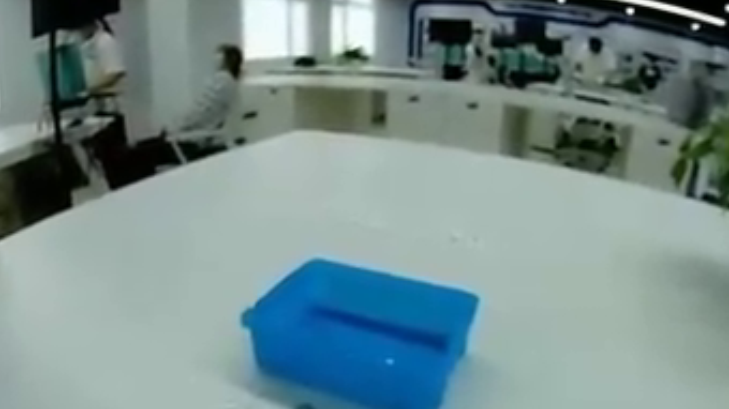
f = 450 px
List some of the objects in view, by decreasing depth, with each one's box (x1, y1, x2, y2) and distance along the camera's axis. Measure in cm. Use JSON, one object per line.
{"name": "computer monitor", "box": [427, 19, 472, 47], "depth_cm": 512.8}
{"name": "computer monitor", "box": [515, 15, 545, 47], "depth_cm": 491.9}
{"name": "gray chair", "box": [167, 94, 242, 165], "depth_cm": 223.6}

